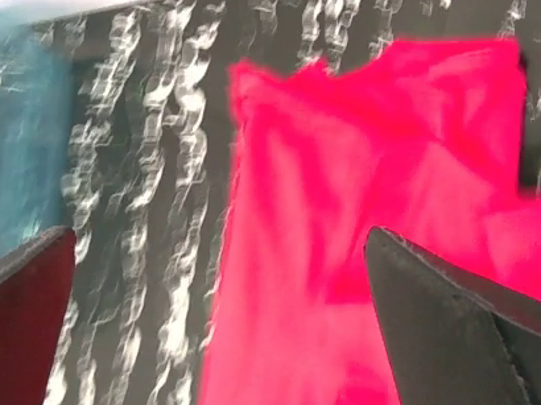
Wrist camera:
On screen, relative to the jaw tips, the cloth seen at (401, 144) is higher.
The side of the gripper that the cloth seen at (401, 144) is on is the right.
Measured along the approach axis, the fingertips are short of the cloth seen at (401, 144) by 5.7in.
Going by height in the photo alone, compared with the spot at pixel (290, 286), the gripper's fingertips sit higher.
